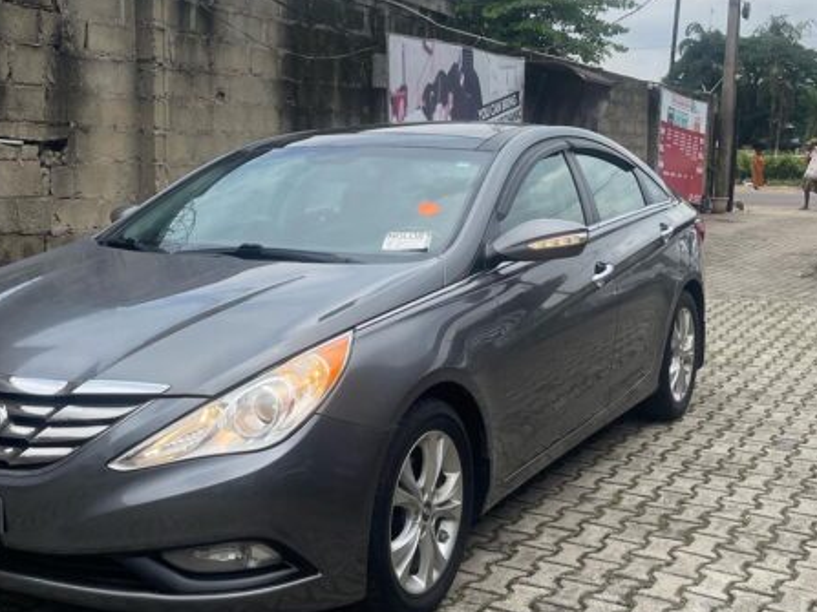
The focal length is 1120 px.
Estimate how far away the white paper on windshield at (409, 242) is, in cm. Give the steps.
Opposite edges: (382, 241), (431, 241)
Physical size ≈ 16.6 cm
Size in pixels = 431 - 382 = 49 px
Distance = focal length * physical size / size in pixels = 1120 * 16.6 / 49 = 379.4 cm
